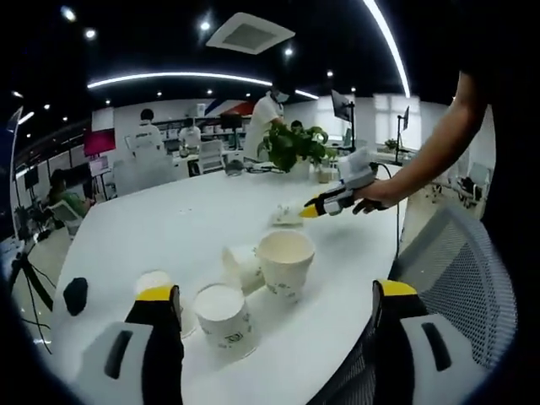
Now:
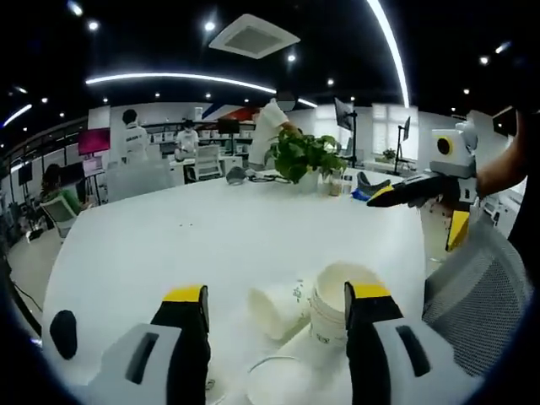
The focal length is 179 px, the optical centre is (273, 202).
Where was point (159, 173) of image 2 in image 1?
[164, 169]
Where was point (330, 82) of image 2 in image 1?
[329, 73]
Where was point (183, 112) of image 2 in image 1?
[185, 109]
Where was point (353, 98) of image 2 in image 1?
[353, 89]
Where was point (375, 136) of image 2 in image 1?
[377, 126]
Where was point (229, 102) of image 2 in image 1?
[231, 97]
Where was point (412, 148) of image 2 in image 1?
[413, 137]
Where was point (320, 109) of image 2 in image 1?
[321, 100]
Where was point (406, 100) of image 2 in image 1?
[406, 90]
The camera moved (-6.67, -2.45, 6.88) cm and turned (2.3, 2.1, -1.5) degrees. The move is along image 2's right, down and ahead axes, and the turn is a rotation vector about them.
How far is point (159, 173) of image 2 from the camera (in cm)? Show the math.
Same point in image 1: (164, 169)
Lens distortion: too large to triangulate
Depth by eye ≈ 93.5 cm
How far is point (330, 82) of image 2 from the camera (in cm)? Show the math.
Same point in image 1: (329, 73)
Lens distortion: too large to triangulate
Depth by eye ≈ 389.3 cm
